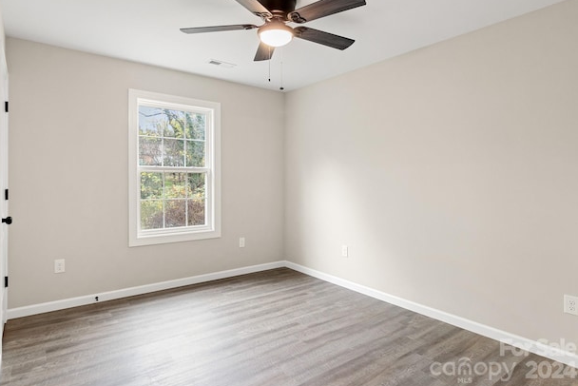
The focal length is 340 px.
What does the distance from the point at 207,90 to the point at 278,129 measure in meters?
1.14

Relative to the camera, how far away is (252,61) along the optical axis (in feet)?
11.9

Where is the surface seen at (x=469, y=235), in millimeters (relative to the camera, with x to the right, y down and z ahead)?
(1544, 362, 2882)

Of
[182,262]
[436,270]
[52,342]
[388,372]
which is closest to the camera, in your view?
[388,372]

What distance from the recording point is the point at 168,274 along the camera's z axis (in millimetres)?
3968

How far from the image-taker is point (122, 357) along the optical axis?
7.96ft

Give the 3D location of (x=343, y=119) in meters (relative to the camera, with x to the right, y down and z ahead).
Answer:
(0.65, -0.88, 4.03)

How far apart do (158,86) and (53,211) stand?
169 cm

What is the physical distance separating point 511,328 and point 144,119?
4.09 meters

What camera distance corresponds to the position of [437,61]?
3079 mm

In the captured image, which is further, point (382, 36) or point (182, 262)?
point (182, 262)

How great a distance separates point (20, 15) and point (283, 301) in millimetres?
3349

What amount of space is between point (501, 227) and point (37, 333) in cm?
385

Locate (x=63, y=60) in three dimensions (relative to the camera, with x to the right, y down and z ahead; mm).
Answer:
(-2182, -1283, 3302)

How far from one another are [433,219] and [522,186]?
791 mm

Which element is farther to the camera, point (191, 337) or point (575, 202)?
point (191, 337)

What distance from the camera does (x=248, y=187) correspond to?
461 cm

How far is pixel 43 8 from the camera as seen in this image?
8.37 feet

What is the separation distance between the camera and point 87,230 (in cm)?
347

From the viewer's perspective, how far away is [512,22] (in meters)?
2.59

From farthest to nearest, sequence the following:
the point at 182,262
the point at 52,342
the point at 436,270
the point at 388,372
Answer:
the point at 182,262, the point at 436,270, the point at 52,342, the point at 388,372

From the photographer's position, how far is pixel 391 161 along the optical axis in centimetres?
351

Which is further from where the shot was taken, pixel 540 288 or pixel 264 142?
pixel 264 142
